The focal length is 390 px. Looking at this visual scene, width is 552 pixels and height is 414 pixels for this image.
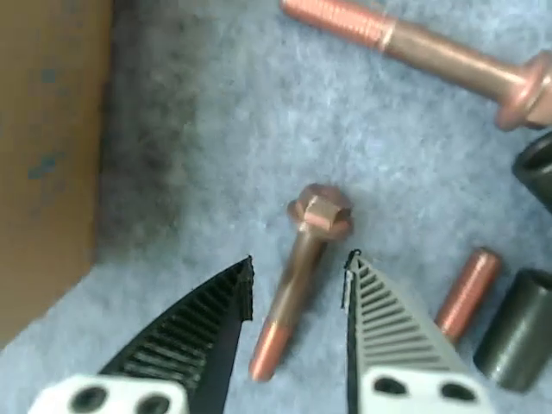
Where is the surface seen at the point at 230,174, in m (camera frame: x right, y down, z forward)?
(-0.015, -0.011, 0.126)

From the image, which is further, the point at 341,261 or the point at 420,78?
the point at 341,261

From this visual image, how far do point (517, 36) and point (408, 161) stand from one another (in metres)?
0.04

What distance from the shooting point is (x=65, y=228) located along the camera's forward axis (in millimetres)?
118

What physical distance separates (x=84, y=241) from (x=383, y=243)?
0.10 meters

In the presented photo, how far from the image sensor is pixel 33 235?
10.3 centimetres

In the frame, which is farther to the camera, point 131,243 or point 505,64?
point 131,243

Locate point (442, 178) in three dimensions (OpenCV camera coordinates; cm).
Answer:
(5.0, -0.9, 11.7)

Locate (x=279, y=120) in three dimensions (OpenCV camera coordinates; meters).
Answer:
(0.001, -0.026, 0.119)

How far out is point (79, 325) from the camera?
0.505 ft

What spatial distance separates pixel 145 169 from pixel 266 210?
0.139 feet

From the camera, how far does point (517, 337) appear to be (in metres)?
0.11

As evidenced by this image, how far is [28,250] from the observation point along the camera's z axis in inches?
4.05

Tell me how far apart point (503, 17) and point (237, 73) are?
7.4 cm

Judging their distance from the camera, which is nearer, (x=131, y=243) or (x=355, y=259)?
(x=355, y=259)

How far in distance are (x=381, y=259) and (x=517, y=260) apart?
4.1 cm

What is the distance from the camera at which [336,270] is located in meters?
0.13

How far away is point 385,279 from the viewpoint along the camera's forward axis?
0.11 m

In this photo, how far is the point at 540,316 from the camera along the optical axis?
0.11 meters

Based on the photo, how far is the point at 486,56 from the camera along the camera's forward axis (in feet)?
0.33

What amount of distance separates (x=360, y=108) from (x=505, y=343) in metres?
0.08
